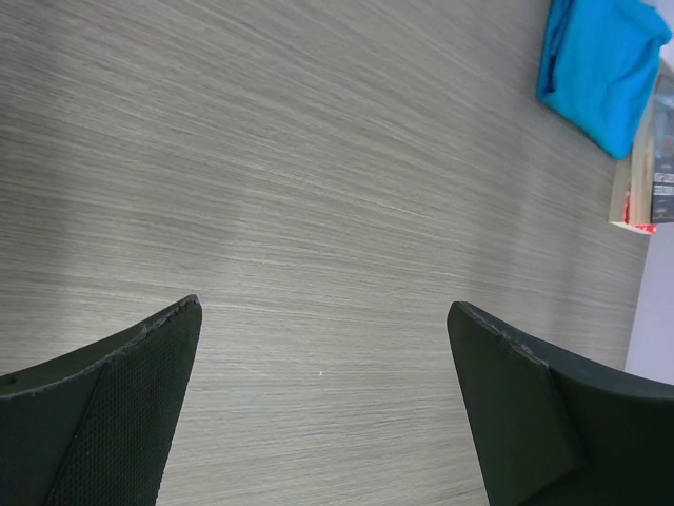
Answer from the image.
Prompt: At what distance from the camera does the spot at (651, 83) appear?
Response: about 56.5 centimetres

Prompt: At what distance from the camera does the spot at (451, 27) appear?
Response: about 40.1 centimetres

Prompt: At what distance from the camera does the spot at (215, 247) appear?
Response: about 29.5 centimetres

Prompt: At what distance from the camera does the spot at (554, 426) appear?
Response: about 8.0 centimetres

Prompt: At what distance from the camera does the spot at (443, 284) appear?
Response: about 43.0 centimetres

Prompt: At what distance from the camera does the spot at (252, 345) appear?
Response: about 31.8 centimetres

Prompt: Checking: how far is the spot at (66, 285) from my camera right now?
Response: about 24.7 centimetres

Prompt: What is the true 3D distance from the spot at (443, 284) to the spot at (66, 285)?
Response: about 33.0 centimetres

